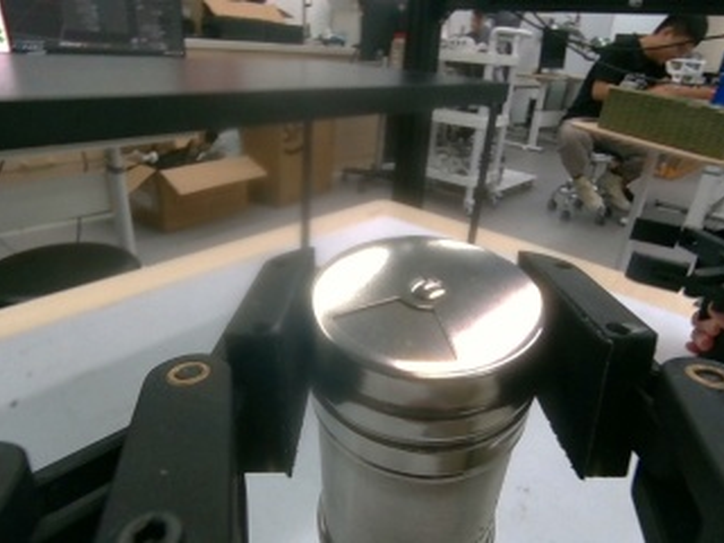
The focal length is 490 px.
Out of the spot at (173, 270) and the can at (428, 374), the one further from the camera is the spot at (173, 270).
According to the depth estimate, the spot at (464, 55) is 253.8 cm from the camera.
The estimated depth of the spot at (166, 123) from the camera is 17.5 cm.
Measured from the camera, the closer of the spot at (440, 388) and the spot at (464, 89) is the spot at (440, 388).
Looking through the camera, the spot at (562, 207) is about 304.0 cm away.
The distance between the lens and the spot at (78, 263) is 105.9 cm.
